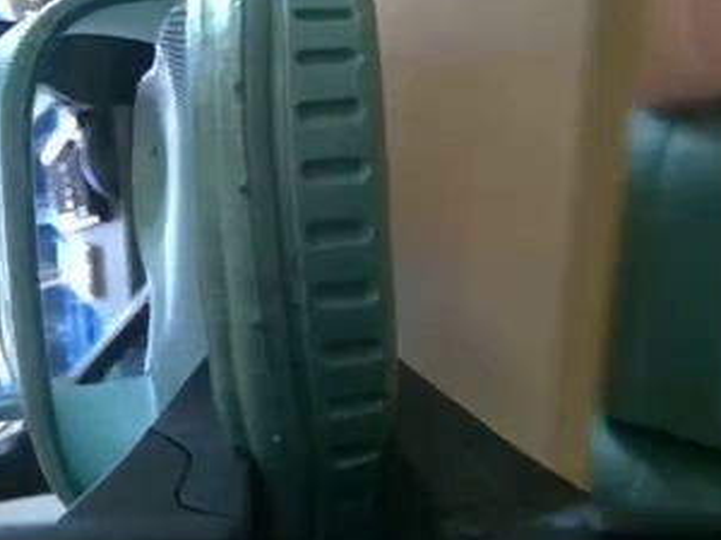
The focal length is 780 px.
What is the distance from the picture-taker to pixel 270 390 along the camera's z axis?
72mm

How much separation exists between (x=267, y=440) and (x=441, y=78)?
0.409 feet

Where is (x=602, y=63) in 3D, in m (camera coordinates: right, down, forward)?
(0.040, -0.035, 0.140)

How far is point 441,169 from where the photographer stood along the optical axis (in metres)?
0.183

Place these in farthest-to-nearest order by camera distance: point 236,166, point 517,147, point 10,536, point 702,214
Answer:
point 702,214
point 517,147
point 236,166
point 10,536

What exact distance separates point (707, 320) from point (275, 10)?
200mm

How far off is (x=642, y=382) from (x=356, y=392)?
8.15 inches

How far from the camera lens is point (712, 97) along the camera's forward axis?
0.248 metres

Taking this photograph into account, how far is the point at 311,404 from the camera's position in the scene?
2.89 inches

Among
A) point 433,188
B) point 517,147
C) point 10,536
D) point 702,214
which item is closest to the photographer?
point 10,536

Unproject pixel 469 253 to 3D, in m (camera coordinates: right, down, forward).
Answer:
(0.022, -0.004, 0.176)

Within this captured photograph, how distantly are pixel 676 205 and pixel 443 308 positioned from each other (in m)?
0.097

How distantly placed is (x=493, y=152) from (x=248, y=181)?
0.338ft

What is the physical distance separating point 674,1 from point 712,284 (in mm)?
82

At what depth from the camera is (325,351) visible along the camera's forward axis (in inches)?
2.88

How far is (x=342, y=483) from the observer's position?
75 millimetres

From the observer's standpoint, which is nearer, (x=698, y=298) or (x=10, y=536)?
(x=10, y=536)

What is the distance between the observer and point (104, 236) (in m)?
1.021

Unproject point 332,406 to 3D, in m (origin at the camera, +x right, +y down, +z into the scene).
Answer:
(-0.003, 0.013, 0.074)

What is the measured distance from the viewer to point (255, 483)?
70mm

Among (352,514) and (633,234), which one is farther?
(633,234)

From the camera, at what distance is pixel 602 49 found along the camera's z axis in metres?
0.140

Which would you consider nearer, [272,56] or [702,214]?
[272,56]
